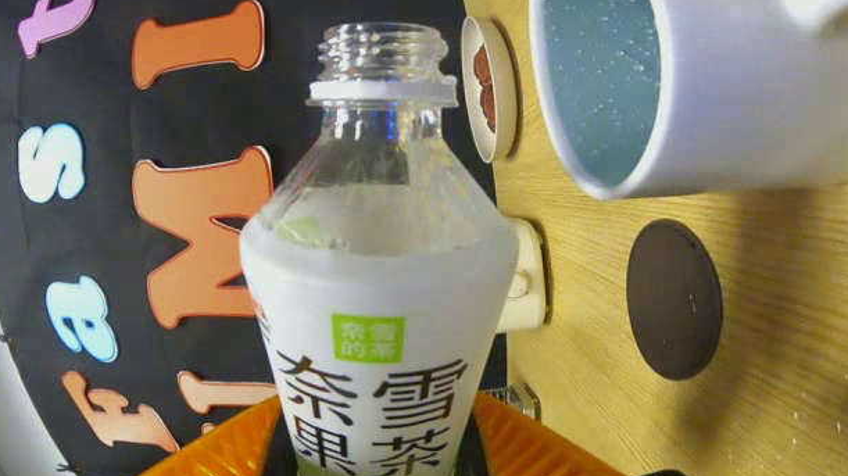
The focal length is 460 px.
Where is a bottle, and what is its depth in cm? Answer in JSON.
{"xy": [379, 243], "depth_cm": 7.8}
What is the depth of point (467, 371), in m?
0.09
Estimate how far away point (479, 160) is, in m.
0.72
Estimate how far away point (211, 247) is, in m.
0.78
